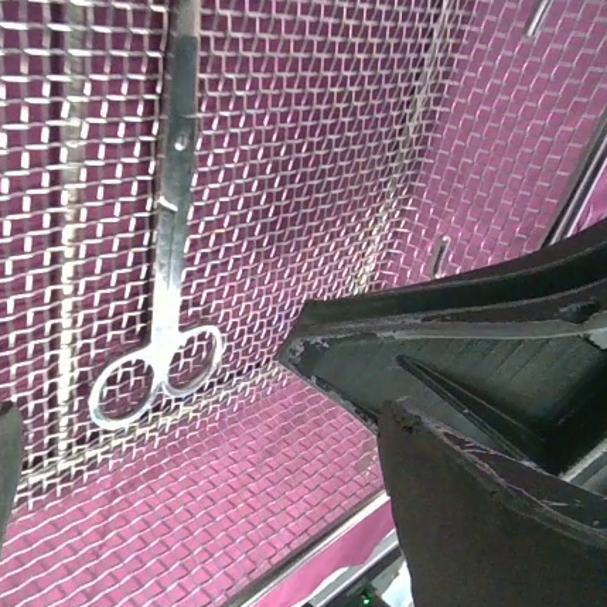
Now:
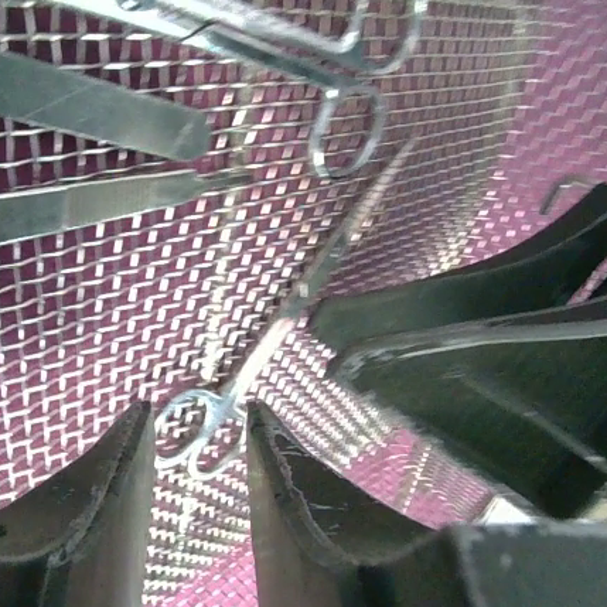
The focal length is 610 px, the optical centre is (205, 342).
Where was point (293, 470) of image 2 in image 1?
on the gripper
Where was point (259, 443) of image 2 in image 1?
on the gripper
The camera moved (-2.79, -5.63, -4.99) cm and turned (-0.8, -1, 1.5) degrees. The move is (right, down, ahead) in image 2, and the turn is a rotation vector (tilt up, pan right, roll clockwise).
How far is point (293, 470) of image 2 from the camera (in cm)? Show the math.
Same point in image 1: it moves with the camera, so can't triangulate
Depth by eye ~ 9.7 cm
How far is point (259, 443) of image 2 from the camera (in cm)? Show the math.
Same point in image 1: it moves with the camera, so can't triangulate
Depth by eye ~ 11.2 cm
